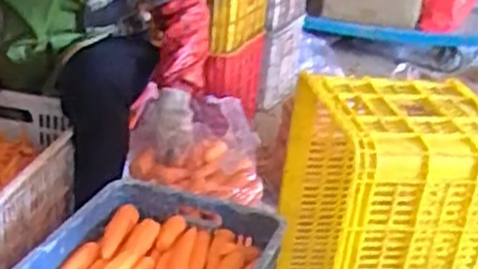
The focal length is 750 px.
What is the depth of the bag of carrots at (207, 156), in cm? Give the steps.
Edges: (129, 150), (256, 150)
Physical size ≈ 27.8 cm
Size in the image = 256 - 129 = 127 px
Distance from the camera = focal length * physical size / size in the image = 750 * 27.8 / 127 = 164.2 cm
